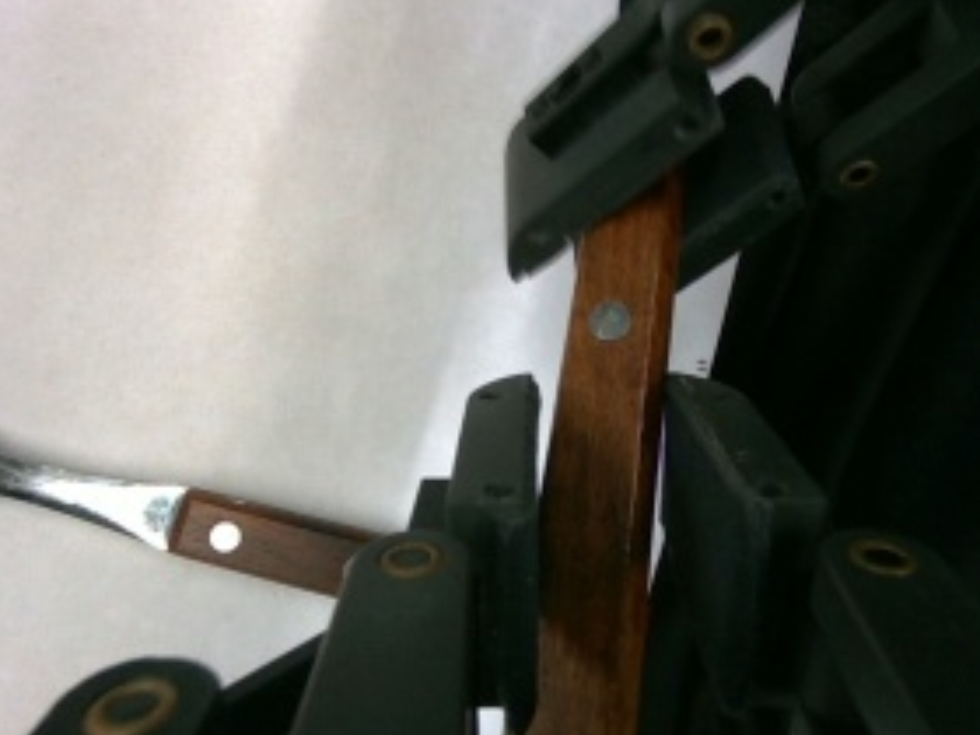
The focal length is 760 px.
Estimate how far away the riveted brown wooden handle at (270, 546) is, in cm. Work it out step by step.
True size ≈ 1.2 cm
Edges: (264, 574), (279, 513)
Apparent size = √((279 - 264)² + (574 - 513)²) = 63 px
Depth = focal length × true size / apparent size = 760 × 1.2 / 63 = 14.5 cm
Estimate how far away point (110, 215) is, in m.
0.156
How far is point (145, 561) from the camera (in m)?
0.156
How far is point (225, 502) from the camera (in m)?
0.150
